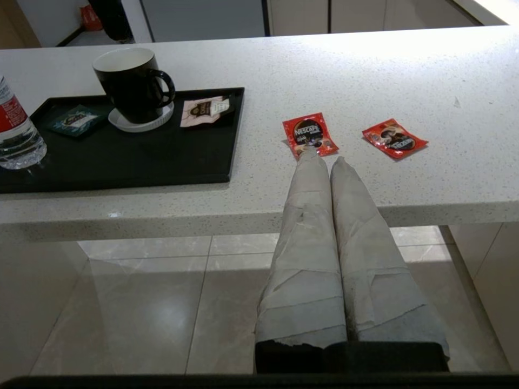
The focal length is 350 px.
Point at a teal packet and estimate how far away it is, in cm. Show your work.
Location: (82, 118)
Edges: (58, 132), (95, 111)
Size in the image = √((95 − 58)² + (132 − 111)²) = 43 px
Real size ≈ 6.8 cm
Distance = focal length × real size ÷ size in the image = 350 × 6.8 ÷ 43 = 55.3 cm
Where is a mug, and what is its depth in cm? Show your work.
Location: (130, 76)
Edges: (110, 99), (156, 68)
Size in the image = √((156 − 110)² + (99 − 68)²) = 55 px
Real size ≈ 8.7 cm
Distance = focal length × real size ÷ size in the image = 350 × 8.7 ÷ 55 = 55.4 cm
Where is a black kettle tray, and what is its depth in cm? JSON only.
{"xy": [171, 155], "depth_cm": 50.8}
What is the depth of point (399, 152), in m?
0.496
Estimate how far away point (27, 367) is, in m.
1.115
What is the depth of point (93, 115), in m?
0.583
